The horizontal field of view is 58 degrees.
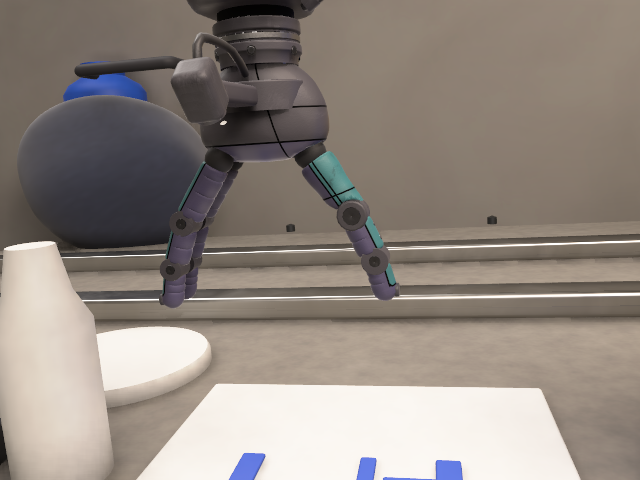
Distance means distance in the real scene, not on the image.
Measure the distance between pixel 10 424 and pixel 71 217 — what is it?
0.952 m

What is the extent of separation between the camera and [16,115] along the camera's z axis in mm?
1475

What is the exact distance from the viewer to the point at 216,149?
0.827 ft

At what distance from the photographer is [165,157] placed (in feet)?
3.947

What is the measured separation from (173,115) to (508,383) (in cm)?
102.9

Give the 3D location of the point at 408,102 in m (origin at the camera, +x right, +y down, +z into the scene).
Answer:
(0.197, -0.307, 1.297)

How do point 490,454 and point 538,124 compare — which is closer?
point 490,454

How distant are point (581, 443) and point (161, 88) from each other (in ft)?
4.138

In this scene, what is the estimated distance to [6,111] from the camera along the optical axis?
147.8 cm

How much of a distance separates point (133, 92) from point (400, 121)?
2.024 feet

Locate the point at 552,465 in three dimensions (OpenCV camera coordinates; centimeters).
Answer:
(13.5, 13.1, 33.8)

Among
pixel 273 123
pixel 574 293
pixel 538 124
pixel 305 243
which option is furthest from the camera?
pixel 538 124

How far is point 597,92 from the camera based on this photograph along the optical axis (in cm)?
122.5

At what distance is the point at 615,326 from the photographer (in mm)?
573

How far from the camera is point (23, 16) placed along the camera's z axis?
1.423m

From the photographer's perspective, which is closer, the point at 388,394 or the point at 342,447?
the point at 342,447

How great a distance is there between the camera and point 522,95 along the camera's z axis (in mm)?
1252

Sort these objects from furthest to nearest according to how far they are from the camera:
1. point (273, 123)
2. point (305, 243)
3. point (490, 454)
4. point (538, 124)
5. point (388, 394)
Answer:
point (538, 124) > point (305, 243) > point (388, 394) > point (490, 454) > point (273, 123)

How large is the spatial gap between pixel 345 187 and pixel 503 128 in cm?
111.4

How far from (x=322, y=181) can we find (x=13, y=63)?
1.483 meters

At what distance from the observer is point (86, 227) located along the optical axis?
1.221 m

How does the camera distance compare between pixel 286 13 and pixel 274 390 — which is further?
pixel 274 390

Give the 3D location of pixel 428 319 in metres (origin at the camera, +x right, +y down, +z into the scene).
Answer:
(0.118, 0.087, 0.633)
